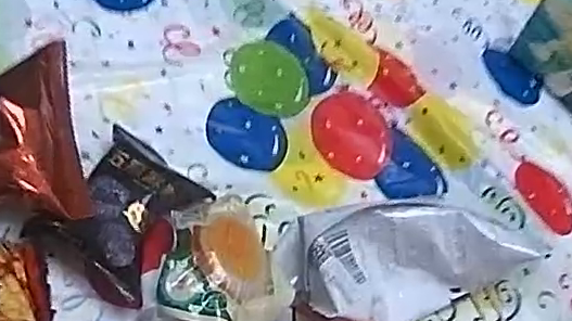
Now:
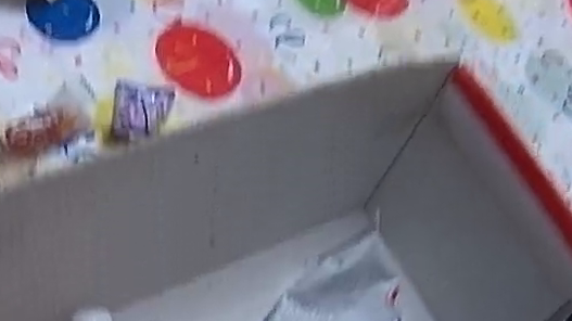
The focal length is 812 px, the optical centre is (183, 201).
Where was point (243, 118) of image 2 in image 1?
out of view
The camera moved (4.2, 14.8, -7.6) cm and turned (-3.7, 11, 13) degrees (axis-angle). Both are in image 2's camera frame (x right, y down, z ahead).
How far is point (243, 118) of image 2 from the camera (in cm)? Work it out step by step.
Match in image 1: out of view, so can't triangulate
Depth ≈ 26.2 cm
